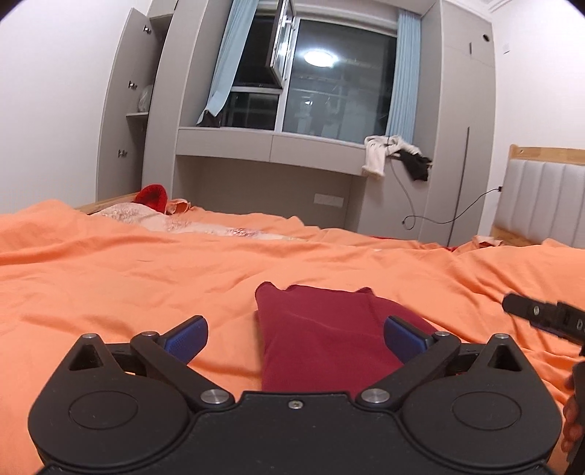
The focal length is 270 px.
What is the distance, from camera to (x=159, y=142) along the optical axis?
168.8 cm

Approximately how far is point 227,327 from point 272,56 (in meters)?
1.994

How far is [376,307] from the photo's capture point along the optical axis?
0.364m

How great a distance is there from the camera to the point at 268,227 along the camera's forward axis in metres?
1.163

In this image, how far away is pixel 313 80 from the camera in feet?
7.477

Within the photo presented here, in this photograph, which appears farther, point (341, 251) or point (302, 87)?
point (302, 87)

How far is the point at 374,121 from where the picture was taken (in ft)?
7.938

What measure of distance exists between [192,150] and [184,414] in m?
1.973

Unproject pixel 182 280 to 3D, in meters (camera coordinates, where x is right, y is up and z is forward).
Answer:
(-0.196, -0.046, 0.433)

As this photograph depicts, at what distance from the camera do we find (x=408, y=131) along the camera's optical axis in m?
2.040

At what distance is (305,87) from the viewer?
2.296m

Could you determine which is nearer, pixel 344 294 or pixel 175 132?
pixel 344 294

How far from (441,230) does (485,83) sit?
52.16 inches

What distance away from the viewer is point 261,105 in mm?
2297

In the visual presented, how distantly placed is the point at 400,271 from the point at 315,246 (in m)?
0.217

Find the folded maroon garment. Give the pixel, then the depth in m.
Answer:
(322, 329), 0.280 m

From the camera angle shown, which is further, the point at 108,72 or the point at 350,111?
the point at 350,111

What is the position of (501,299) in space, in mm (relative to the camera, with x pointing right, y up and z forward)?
(403, -93, 427)
